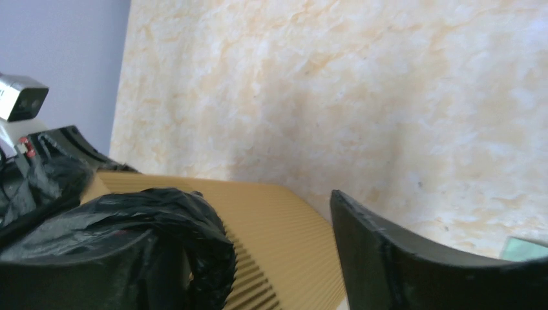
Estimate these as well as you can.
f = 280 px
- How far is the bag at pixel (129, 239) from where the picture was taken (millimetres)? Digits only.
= 82
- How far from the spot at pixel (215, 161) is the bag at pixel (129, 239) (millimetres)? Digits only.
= 443
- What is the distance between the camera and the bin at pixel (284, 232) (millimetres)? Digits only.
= 295
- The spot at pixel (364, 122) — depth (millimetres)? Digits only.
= 375
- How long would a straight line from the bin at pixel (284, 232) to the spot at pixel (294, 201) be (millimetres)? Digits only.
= 98
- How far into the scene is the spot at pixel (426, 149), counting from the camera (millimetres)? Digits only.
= 333
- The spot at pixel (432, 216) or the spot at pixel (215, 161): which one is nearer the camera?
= spot at pixel (432, 216)
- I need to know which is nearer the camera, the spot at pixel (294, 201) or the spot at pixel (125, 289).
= spot at pixel (125, 289)
